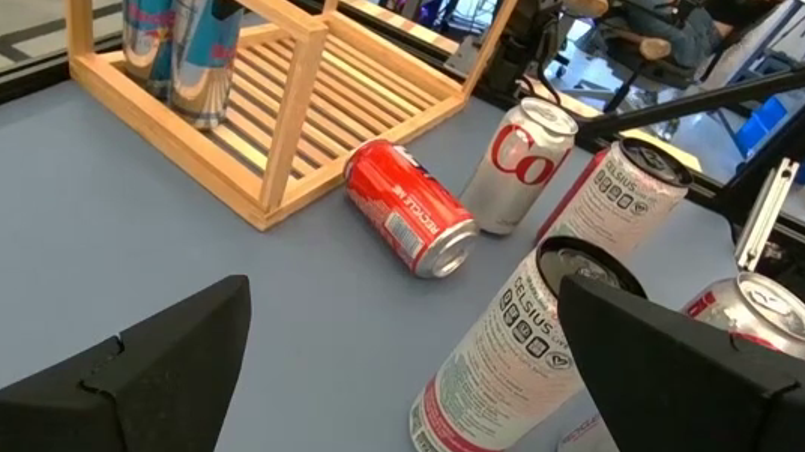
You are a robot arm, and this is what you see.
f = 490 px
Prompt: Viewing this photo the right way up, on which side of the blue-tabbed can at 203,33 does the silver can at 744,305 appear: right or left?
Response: Right

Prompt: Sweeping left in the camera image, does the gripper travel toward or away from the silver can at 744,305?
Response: Away from

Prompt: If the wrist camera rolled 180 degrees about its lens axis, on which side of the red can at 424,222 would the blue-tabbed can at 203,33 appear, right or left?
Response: Right

